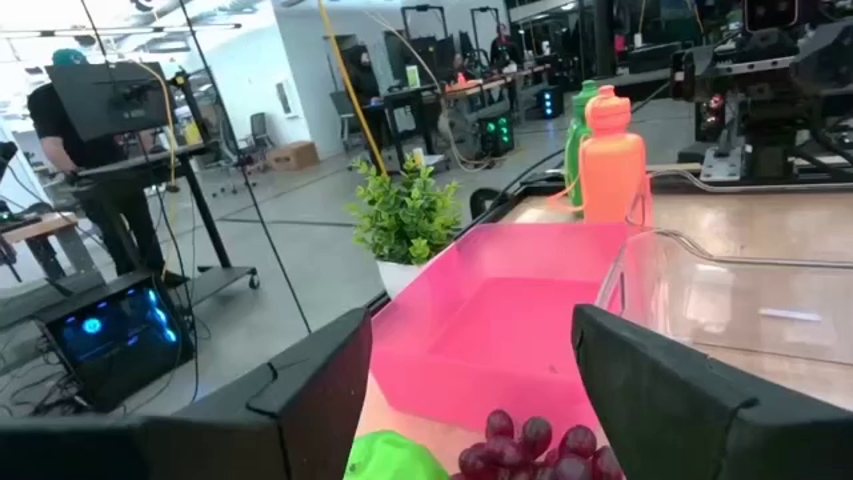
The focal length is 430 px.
Tell me the sideways offset of the grapes located at column 535, row 447 relative to the end effector. [m]

right by 0.05

My camera shows the grapes located at column 535, row 447; should I move up or down in this frame to point straight at it?

down

how much further forward from the jaw tips to the grapes located at column 535, row 447
[m] Number only.

0.10

